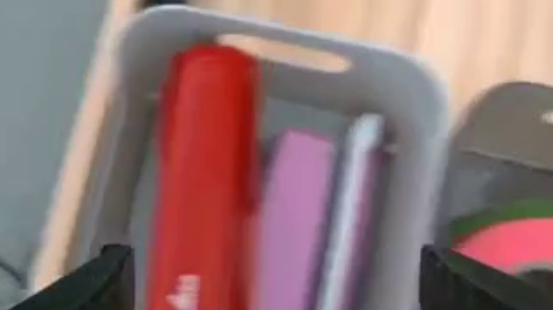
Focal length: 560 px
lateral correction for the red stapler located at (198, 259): Left
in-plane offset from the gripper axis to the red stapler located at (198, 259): Left 2.2 cm, down 3.7 cm
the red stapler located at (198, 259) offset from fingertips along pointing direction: 7.6 cm
